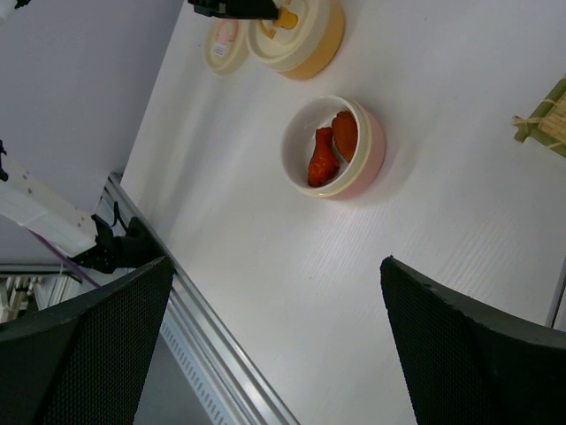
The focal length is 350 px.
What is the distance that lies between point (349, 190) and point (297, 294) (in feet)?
0.51

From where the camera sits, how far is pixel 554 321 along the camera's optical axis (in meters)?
0.27

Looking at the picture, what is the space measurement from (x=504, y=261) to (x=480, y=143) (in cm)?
11.0

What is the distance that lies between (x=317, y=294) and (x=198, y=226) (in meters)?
0.27

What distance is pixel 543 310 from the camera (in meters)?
0.28

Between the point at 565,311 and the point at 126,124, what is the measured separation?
2.952 ft

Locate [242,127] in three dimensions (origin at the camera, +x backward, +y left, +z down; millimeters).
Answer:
(-556, 64, -140)

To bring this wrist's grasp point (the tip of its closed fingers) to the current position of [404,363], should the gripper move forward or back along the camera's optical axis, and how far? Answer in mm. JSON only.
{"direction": "back", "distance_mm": 27}

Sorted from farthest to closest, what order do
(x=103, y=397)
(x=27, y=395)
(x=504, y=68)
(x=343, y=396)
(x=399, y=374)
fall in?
(x=343, y=396)
(x=399, y=374)
(x=504, y=68)
(x=103, y=397)
(x=27, y=395)

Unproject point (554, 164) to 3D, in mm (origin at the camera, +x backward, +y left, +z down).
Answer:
(-282, -224, -42)

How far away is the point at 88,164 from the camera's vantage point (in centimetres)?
85.3

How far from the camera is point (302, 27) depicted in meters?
0.41

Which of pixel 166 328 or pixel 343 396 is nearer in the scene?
pixel 343 396

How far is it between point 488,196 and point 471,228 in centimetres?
3.3

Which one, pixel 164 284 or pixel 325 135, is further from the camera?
pixel 325 135

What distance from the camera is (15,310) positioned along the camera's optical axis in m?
1.25

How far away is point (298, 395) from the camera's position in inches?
16.85

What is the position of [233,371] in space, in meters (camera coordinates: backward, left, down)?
(-0.509, 0.074, 0.230)

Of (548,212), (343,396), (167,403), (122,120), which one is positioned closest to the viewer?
(548,212)

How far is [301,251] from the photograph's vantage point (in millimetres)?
450

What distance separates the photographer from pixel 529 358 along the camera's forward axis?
0.201ft

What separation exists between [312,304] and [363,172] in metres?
0.17

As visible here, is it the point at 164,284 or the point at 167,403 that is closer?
the point at 164,284

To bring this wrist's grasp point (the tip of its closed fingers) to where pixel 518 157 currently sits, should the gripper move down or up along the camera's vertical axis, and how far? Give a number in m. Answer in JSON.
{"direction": "up", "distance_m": 0.071}

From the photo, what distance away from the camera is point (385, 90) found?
0.39 m

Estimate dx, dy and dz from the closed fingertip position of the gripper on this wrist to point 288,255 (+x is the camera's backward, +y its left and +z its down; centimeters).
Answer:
(-31.4, -1.2, 3.3)

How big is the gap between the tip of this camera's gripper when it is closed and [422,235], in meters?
0.25
